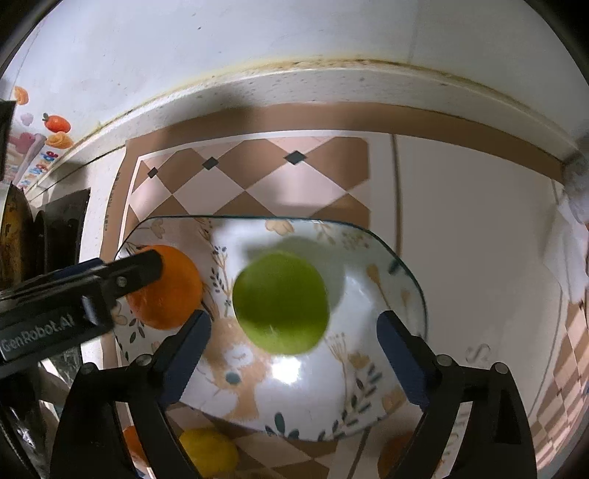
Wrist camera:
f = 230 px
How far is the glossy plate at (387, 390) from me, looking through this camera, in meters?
0.123 meters, roughly.

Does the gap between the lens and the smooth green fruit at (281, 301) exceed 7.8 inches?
no

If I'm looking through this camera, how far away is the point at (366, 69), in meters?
Depth: 0.130 meters.

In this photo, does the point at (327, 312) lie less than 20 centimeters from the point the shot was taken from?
yes

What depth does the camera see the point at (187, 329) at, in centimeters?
Close to 8.8 centimeters.

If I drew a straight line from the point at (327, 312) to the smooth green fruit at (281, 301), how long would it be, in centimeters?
I'd say 2.5 centimeters.

